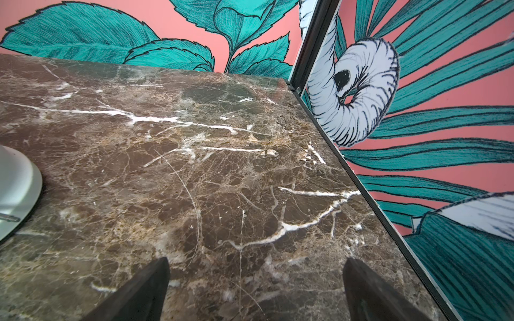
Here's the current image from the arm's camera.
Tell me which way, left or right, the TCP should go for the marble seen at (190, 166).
Left.

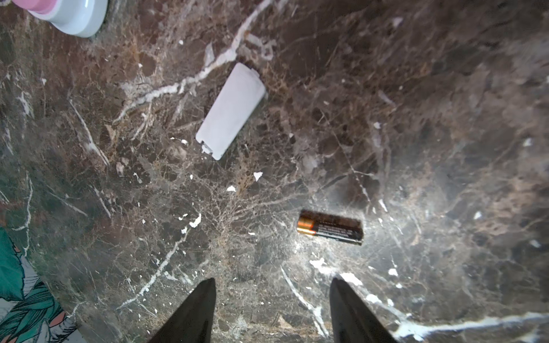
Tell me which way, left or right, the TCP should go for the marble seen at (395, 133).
Right.

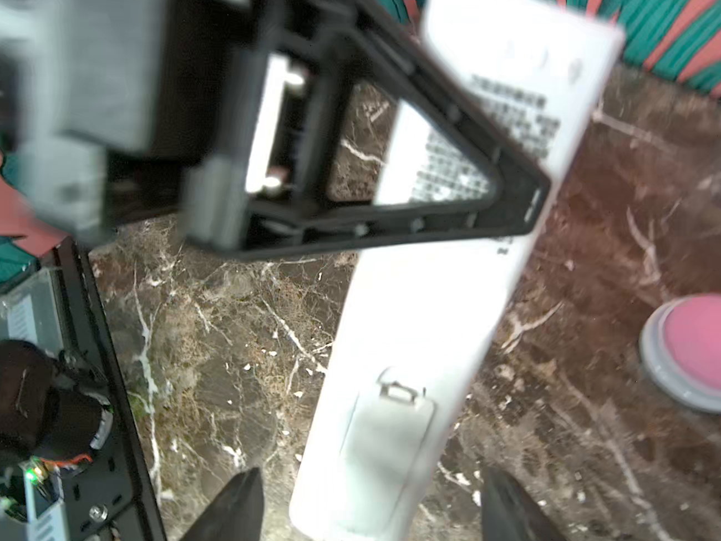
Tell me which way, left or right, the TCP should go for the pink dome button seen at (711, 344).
Right.

